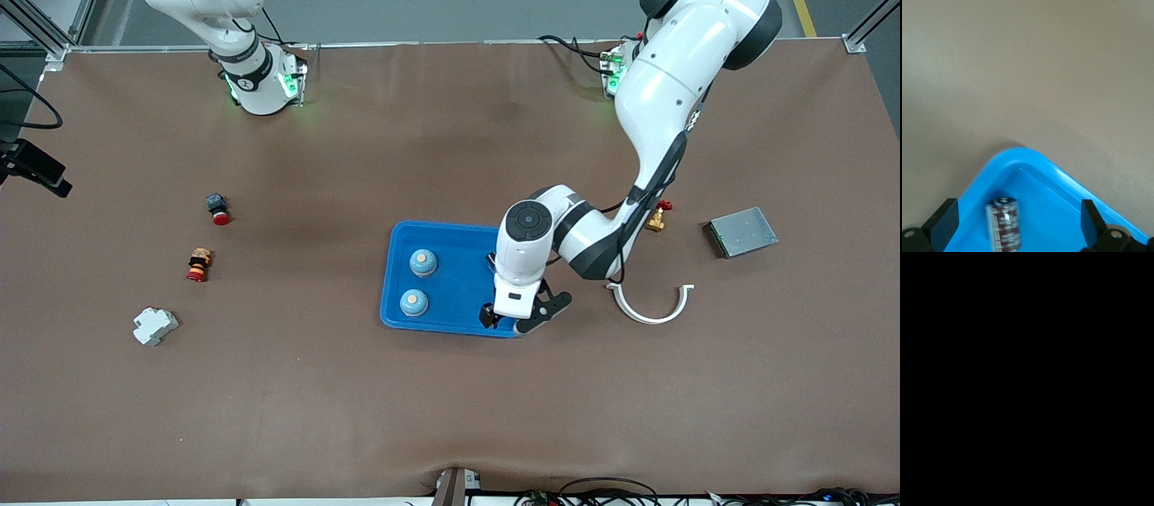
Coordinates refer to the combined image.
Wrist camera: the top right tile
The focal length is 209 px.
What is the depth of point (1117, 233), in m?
0.10
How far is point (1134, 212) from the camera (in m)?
0.23
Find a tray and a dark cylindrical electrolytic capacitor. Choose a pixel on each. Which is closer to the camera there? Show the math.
Tray: pixel (1036, 178), depth ≈ 22.0 cm
Dark cylindrical electrolytic capacitor: pixel (1004, 226), depth ≈ 19.1 cm
Comparison: 19.1 < 22.0
Closer to the camera: dark cylindrical electrolytic capacitor
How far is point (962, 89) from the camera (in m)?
0.22
